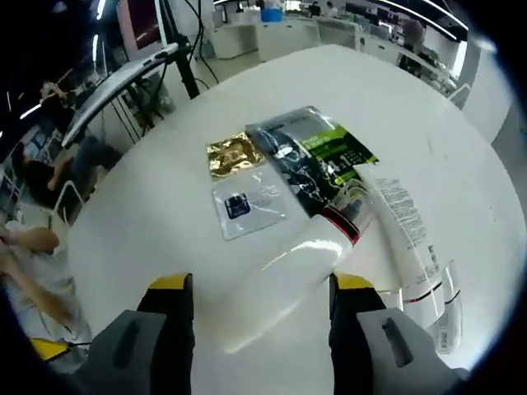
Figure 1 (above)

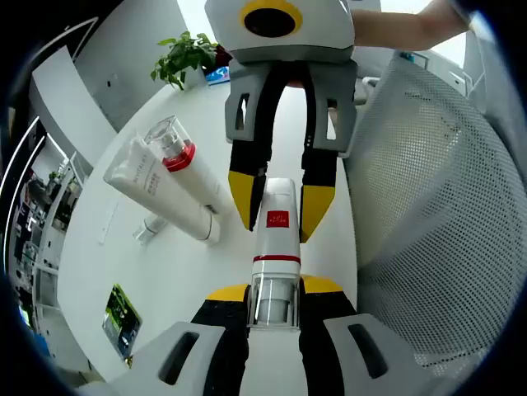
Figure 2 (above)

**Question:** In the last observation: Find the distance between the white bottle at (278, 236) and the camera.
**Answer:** approximately 108 millimeters

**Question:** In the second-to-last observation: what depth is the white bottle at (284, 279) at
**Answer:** approximately 134 millimeters

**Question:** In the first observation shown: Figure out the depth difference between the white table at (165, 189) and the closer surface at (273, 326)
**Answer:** approximately 82 millimeters

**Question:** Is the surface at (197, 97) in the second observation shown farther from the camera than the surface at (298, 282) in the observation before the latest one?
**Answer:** yes

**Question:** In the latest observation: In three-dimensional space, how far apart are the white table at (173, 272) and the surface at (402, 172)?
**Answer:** approximately 354 millimeters

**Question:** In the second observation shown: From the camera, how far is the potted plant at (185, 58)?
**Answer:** approximately 555 millimeters

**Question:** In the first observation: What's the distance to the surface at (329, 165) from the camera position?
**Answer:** approximately 181 millimeters

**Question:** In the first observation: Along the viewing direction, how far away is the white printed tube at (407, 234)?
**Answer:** approximately 112 millimeters

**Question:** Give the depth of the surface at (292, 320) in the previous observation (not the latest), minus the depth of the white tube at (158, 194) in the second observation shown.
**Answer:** -24 millimeters

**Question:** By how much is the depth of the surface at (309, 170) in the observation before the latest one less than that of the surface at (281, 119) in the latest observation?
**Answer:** 194 millimeters

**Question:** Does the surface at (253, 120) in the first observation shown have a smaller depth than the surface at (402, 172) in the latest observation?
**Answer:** no

